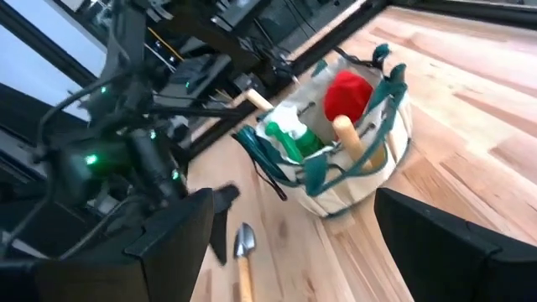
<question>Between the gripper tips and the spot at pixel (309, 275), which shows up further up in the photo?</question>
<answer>The gripper tips.</answer>
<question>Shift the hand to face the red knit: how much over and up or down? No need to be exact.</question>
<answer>Right by 3 inches, up by 0 inches.</answer>
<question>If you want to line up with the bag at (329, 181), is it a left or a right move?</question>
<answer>Right.</answer>
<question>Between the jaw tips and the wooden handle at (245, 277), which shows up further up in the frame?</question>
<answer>The jaw tips.</answer>
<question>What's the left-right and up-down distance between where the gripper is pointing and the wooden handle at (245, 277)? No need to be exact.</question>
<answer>Left by 2 inches, down by 11 inches.</answer>
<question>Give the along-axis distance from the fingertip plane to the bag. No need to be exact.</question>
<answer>6 inches.</answer>
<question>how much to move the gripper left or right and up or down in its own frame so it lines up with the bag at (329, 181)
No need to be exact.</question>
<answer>Right by 2 inches, down by 3 inches.</answer>
